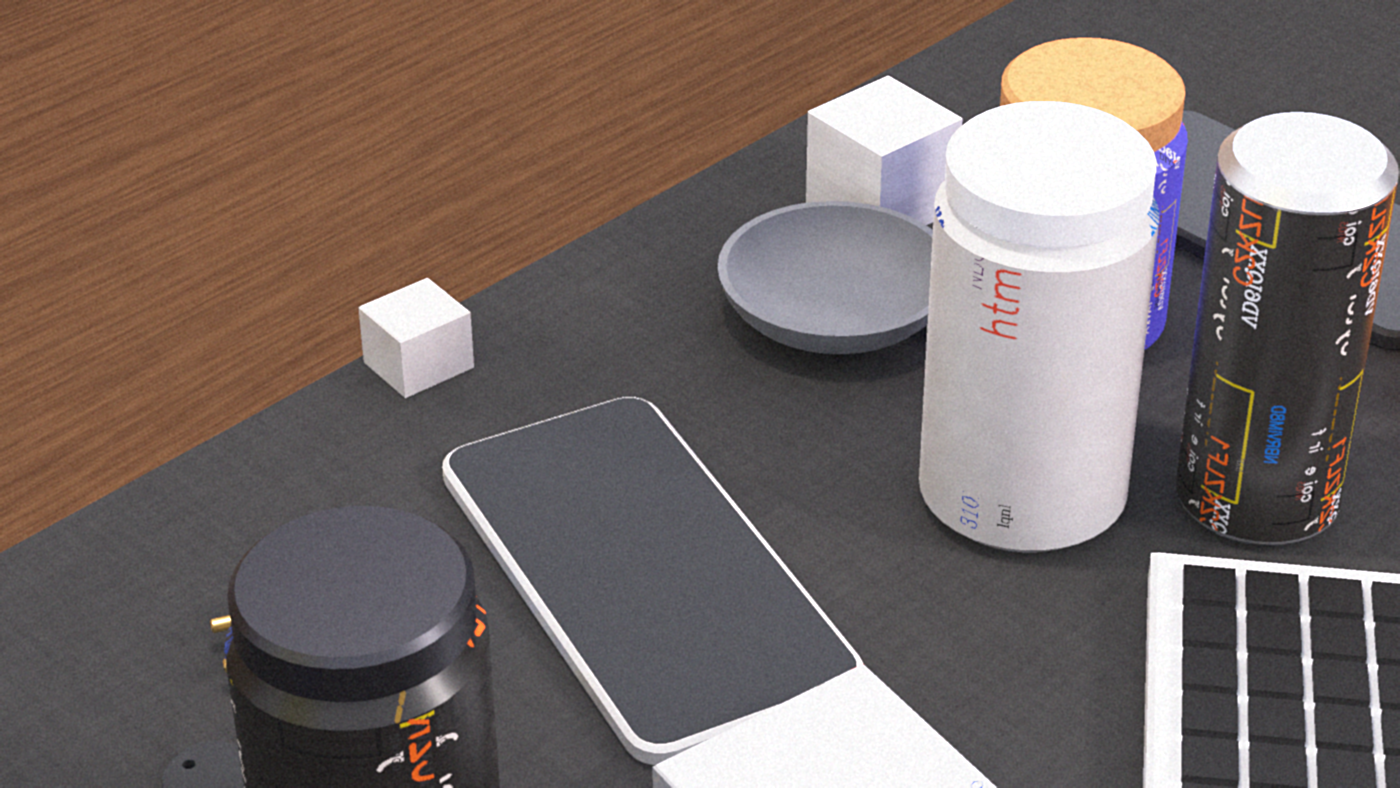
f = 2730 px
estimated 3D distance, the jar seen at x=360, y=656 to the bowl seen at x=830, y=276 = 37.0cm
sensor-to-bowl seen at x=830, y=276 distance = 98.9cm
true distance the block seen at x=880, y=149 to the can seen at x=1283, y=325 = 21.5cm
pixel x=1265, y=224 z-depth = 80.0cm
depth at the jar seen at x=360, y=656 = 65.9cm
